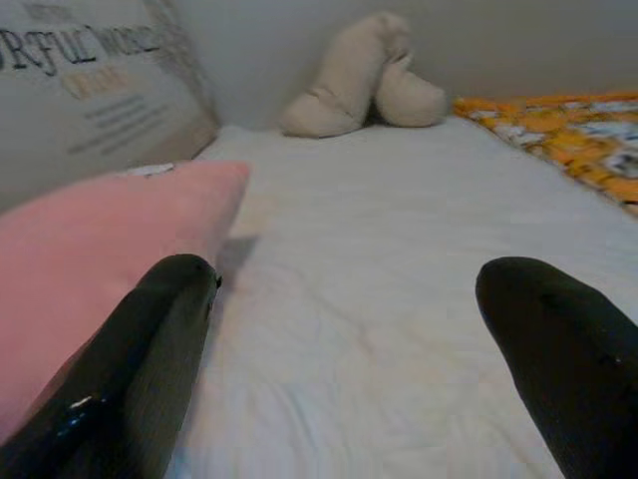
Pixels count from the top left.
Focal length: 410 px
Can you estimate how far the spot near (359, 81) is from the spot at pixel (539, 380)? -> About 1.132 meters
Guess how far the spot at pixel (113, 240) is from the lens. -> About 0.315 meters
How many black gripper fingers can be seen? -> There are two black gripper fingers.
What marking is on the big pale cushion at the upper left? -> Printed lettering
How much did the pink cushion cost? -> The photo can't show what the pink cushion cost.
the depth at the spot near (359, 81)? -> About 1.114 meters
